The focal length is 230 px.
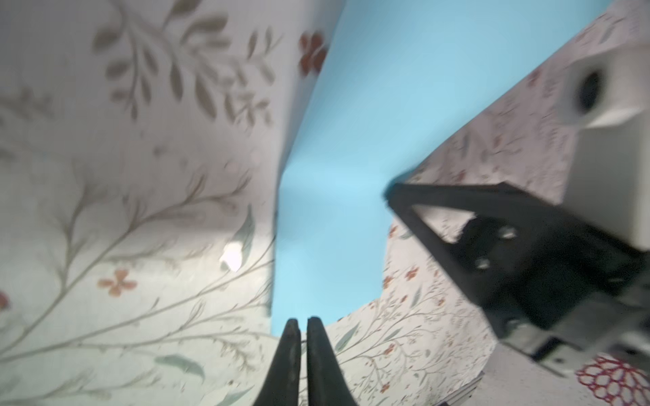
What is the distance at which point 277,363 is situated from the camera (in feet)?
0.23

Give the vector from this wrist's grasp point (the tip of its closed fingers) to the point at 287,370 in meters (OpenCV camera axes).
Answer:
(-0.004, -0.005, -0.028)

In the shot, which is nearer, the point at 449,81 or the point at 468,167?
the point at 449,81

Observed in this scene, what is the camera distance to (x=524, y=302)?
119 millimetres

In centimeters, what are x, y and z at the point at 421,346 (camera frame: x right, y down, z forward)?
(15.6, 18.3, 30.4)

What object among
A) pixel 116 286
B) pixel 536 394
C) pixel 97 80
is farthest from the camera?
pixel 536 394

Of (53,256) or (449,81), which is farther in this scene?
(449,81)

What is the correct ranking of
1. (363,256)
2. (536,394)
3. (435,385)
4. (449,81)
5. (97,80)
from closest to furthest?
(97,80) → (449,81) → (363,256) → (435,385) → (536,394)

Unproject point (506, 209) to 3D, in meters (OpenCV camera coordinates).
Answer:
(0.107, 0.004, 0.120)

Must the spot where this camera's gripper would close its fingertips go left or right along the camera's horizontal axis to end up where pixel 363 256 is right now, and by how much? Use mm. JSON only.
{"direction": "right", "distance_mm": 43}

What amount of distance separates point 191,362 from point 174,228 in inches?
3.09

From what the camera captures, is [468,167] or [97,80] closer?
[97,80]

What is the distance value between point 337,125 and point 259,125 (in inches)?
1.61

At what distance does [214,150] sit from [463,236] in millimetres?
162

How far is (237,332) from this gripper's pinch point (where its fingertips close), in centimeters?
6.1

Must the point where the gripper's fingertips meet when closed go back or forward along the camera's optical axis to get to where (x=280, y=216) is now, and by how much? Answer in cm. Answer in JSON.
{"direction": "forward", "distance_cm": 2.8}

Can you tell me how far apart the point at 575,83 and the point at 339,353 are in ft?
0.74

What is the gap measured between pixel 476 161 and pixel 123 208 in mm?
259

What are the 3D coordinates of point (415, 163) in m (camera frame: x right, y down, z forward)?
(0.077, -0.025, 0.160)

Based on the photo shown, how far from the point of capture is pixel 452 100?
13.5 cm

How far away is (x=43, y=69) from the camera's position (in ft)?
0.21

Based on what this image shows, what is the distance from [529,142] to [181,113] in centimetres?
34.1

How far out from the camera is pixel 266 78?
9.5 cm

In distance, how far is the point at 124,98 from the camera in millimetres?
76

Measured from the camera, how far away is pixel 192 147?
3.57 inches

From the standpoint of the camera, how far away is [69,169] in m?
0.07

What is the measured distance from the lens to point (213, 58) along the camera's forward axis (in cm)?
8.4
